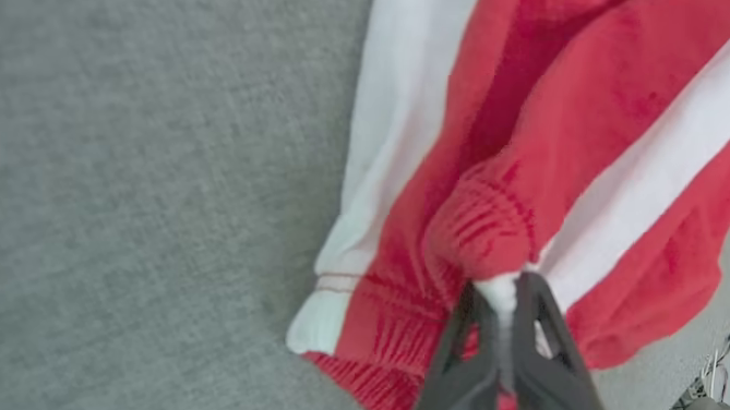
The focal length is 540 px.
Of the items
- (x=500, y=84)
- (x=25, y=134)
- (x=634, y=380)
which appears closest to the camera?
(x=25, y=134)

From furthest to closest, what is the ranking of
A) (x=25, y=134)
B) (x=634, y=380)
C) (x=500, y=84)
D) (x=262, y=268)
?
(x=634, y=380) > (x=500, y=84) > (x=262, y=268) > (x=25, y=134)

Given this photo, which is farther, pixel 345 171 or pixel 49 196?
pixel 345 171

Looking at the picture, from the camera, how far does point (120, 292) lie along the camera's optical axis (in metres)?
0.116

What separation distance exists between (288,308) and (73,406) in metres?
0.045

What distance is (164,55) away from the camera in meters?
0.119

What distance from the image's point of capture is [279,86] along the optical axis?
0.132 m

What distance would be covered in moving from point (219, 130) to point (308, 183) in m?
0.023

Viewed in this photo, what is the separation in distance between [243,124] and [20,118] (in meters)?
0.039

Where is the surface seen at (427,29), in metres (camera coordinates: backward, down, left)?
(-0.140, -0.045, -0.016)

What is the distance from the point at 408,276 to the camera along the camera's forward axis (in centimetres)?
13.0

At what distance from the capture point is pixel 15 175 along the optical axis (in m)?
0.108

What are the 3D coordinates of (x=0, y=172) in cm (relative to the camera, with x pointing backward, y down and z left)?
(-10.7, -0.5, 6.1)

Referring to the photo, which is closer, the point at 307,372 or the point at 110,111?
the point at 110,111

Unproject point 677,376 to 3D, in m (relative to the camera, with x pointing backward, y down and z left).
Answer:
(-0.286, 0.105, -0.189)

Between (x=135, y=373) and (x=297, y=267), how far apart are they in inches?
1.55

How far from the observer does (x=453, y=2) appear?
0.465 feet

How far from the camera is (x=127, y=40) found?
0.380 feet

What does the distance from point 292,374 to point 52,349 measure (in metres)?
0.049

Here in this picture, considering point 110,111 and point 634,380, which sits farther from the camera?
point 634,380

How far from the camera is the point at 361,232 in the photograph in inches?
5.34

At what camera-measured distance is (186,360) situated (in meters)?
0.123
